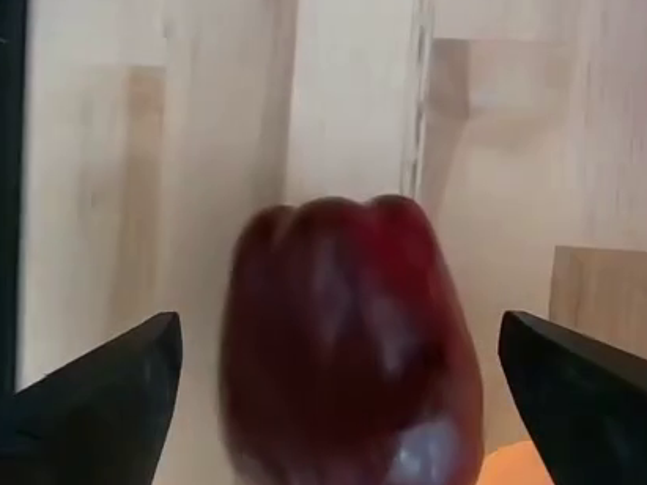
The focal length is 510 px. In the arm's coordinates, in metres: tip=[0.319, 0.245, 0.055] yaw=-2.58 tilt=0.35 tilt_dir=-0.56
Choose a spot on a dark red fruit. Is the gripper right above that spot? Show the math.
Dark red fruit: at (351, 355)
Where the gripper would land: (352, 334)
Gap right in the image: about 0.000 m
Gap up in the image: about -0.004 m
Image right, in the arm's axes = (cos(yaw), sin(yaw)) = (cos(-2.58), sin(-2.58)) = (-0.846, -0.533)
Image up, in the arm's axes = (-sin(yaw), cos(yaw)) = (0.533, -0.846)
Move = gap right * image right + gap up * image up = 0.000 * (-0.846, -0.533) + (-0.004) * (0.533, -0.846) = (-0.002, 0.003) m
Target = tip + move = (0.319, 0.245) + (-0.002, 0.003) = (0.317, 0.248) m
Length of the move = sqrt((-0.002)^2 + 0.003^2) = 0.004 m
Lined up (within 0.02 m)? 0.004 < 0.02, so yes
